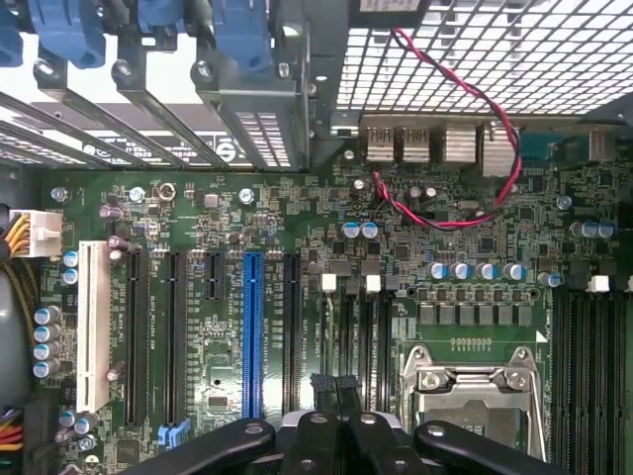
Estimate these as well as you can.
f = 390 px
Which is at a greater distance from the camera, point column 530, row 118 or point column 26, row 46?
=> Point column 530, row 118
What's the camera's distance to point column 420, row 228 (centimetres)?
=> 21.0 cm
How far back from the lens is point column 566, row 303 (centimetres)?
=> 20.8 cm
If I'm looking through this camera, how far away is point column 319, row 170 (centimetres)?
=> 21.0 cm
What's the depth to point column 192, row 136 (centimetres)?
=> 14.7 cm
